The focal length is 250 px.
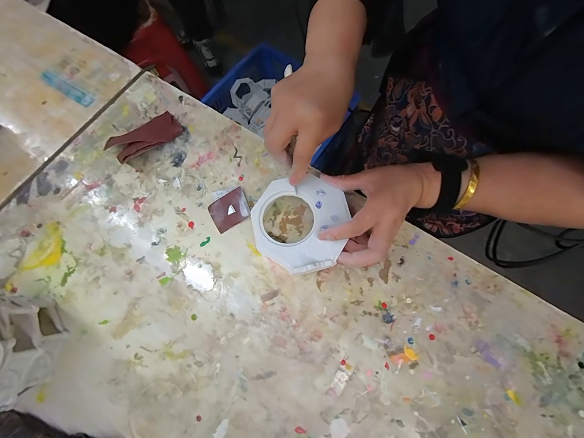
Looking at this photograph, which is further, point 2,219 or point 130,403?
point 2,219

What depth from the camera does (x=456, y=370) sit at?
0.272 meters

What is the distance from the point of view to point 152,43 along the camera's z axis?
2.603 feet

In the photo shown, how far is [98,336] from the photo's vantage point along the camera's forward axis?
296mm

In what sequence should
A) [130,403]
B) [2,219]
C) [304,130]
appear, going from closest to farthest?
1. [304,130]
2. [130,403]
3. [2,219]

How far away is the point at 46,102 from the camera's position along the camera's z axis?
0.395m

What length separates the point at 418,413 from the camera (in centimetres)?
26.4

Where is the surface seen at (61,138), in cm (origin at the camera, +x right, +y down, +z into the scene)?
(-35.2, -12.3, 37.6)

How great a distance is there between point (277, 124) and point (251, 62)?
889 mm

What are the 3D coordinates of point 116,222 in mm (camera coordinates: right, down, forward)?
(-240, 5, 337)

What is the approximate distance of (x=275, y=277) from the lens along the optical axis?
310 millimetres

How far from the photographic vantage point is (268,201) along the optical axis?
0.303m

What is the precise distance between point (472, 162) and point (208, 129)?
357 mm

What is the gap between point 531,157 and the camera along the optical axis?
251 millimetres

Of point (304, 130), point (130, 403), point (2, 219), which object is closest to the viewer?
point (304, 130)

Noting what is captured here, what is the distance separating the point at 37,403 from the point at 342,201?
0.413 m

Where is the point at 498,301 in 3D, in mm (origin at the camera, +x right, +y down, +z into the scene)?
(245, 98, 291)

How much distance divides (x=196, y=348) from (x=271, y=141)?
25.3cm

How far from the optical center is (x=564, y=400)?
0.260 m

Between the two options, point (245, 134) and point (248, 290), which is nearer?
point (248, 290)

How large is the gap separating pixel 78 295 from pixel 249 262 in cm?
21.8

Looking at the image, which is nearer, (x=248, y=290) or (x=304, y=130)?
(x=304, y=130)

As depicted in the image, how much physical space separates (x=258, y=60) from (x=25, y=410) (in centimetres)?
110.1
